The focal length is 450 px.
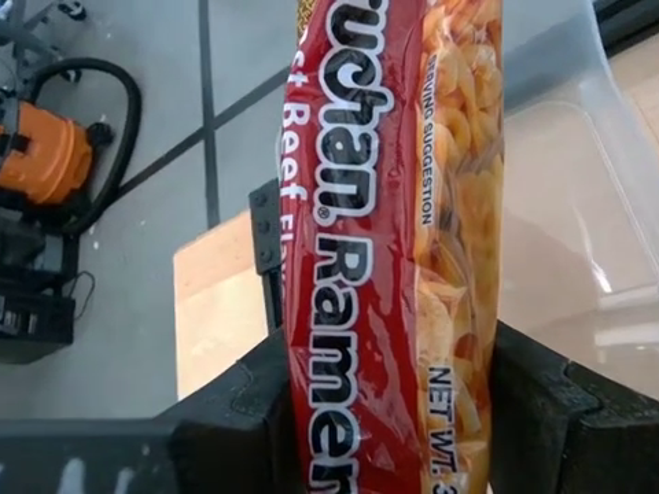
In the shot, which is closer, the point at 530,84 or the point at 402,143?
the point at 402,143

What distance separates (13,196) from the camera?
86.00 inches

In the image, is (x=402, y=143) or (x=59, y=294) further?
(x=59, y=294)

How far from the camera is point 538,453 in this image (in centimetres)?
6.6

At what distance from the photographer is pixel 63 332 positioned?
2099mm

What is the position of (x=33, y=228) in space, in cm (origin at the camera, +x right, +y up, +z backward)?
(-143.5, 9.0, -222.6)

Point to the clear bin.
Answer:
[597, 233]

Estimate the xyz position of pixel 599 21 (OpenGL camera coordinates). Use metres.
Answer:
(0.123, 0.103, -0.196)

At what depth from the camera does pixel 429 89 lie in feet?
0.224

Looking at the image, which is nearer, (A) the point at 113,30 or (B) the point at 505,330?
(B) the point at 505,330

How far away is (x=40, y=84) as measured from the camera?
2.587 meters

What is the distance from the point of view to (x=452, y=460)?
2.60 inches

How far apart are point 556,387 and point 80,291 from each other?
2442mm

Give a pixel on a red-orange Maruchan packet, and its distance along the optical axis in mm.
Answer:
(391,206), 67 mm

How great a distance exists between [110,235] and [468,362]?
231.5 centimetres

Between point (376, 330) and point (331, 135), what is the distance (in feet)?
0.099

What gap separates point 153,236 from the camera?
1.901 m

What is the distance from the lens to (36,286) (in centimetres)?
210.3

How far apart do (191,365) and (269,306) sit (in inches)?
3.84
